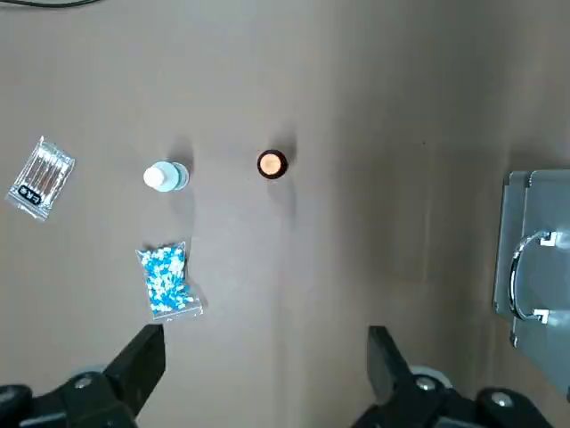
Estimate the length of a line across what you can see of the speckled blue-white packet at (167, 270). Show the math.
Physical span ≈ 12.8 cm
Opposite edges: (161, 247), (178, 314)
Span in pixels = √((178 - 161)² + (314 - 247)²) = 69 px
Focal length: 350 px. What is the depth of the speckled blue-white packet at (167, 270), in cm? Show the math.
Depth = focal length · physical span / span in pixels = 350 · 12.8 / 69 = 64.9 cm
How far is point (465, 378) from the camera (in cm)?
62.9
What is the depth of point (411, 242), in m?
0.600
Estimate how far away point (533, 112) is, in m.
0.565
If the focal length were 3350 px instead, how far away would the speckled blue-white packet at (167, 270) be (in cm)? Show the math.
Depth = focal length · physical span / span in pixels = 3350 · 12.8 / 69 = 621.4 cm
